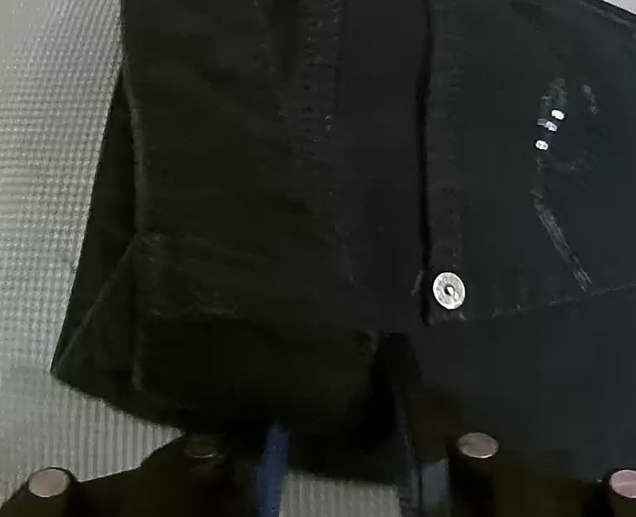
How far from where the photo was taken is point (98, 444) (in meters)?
0.14

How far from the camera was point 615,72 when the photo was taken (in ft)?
0.55

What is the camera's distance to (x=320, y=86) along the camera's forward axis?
0.492 feet

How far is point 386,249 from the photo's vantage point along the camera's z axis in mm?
139

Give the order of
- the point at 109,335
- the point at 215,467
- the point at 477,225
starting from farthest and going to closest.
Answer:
the point at 477,225, the point at 109,335, the point at 215,467

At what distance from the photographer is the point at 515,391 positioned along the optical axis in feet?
0.47

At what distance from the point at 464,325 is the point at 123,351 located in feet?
0.30

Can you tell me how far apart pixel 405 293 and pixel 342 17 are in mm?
93

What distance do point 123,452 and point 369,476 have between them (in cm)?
7.8

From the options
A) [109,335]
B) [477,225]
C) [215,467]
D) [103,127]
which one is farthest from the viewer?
[103,127]

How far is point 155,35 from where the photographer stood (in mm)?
130

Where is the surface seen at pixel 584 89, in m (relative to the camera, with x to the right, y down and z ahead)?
(0.099, -0.061, 0.162)

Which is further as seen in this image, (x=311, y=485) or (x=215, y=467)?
(x=311, y=485)

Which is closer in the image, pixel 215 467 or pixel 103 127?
pixel 215 467

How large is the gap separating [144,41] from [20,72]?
85 millimetres

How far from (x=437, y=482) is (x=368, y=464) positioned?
0.249 feet

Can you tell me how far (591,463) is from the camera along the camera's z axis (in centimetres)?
14.7

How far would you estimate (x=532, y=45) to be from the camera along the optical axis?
163mm

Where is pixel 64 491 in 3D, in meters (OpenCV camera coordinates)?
(-0.040, 0.037, 0.067)

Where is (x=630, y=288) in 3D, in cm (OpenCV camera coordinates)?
(10.7, 1.2, 15.1)

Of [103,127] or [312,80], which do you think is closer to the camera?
[312,80]

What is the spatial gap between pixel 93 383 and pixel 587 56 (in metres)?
0.21

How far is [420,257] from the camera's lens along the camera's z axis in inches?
5.50
